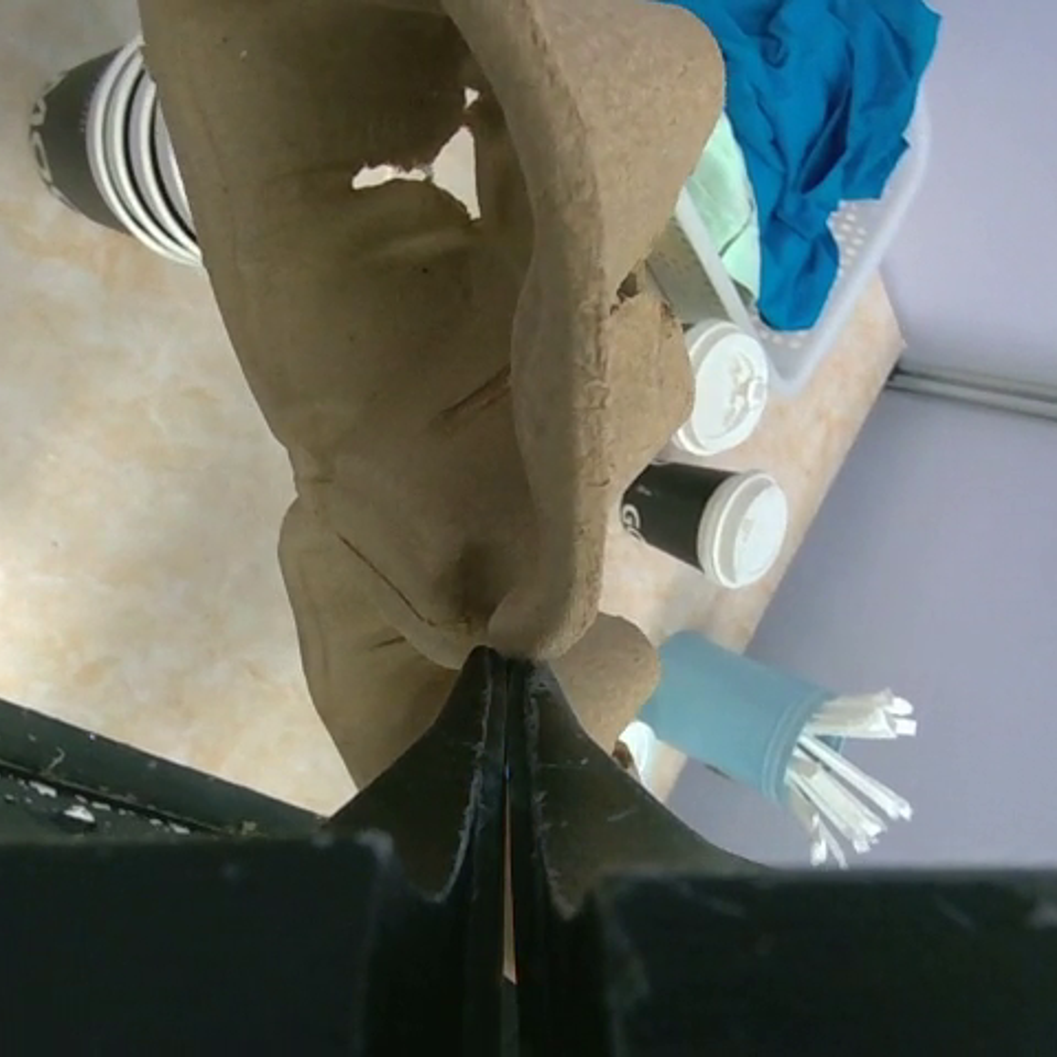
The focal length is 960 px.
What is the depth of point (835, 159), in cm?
65.6
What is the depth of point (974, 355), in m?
1.041
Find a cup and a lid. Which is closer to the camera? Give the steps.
Cup: pixel (710, 516), depth ≈ 68.7 cm
Lid: pixel (729, 362), depth ≈ 61.4 cm
Compare the depths: 61.4 < 68.7
Answer: lid
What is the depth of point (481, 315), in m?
0.152
